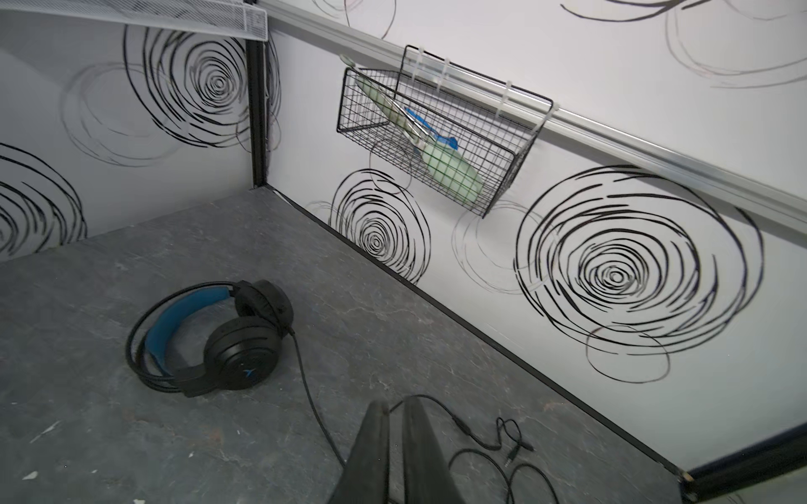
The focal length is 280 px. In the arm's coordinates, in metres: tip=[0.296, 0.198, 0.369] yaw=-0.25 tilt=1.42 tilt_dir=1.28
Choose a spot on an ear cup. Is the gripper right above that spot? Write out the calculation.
Ear cup: at (259, 296)
Going straight down, the gripper lands: below the picture
Gap right in the picture ≈ -0.143 m
Gap up in the picture ≈ 0.269 m
Picture right, in the arm's axes = (cos(yaw), sin(yaw)) = (cos(-0.25), sin(-0.25)) = (0.969, -0.247)
Picture up, in the arm's axes = (-sin(yaw), cos(yaw)) = (0.247, 0.969)
Move = gap right * picture right + gap up * picture up = -0.143 * (0.969, -0.247) + 0.269 * (0.247, 0.969) = (-0.072, 0.296) m
Goal = tip + move = (0.296, 0.198) + (-0.072, 0.296) = (0.224, 0.494) m
Distance to move = sqrt((-0.072)^2 + 0.296^2) = 0.305 m
Lined up (within 0.02 m)? 0.305 >= 0.02, so no
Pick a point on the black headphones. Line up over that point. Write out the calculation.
Black headphones: at (242, 347)
Going straight down, the gripper lands: below the picture
Gap right in the picture ≈ -0.136 m
Gap up in the picture ≈ 0.188 m
Picture right, in the arm's axes = (cos(yaw), sin(yaw)) = (cos(-0.25), sin(-0.25)) = (0.969, -0.247)
Picture up, in the arm's axes = (-sin(yaw), cos(yaw)) = (0.247, 0.969)
Move = gap right * picture right + gap up * picture up = -0.136 * (0.969, -0.247) + 0.188 * (0.247, 0.969) = (-0.085, 0.216) m
Goal = tip + move = (0.296, 0.198) + (-0.085, 0.216) = (0.211, 0.414) m
Distance to move = sqrt((-0.085)^2 + 0.216^2) = 0.232 m
Already lined up (within 0.02 m)? 0.232 >= 0.02, so no
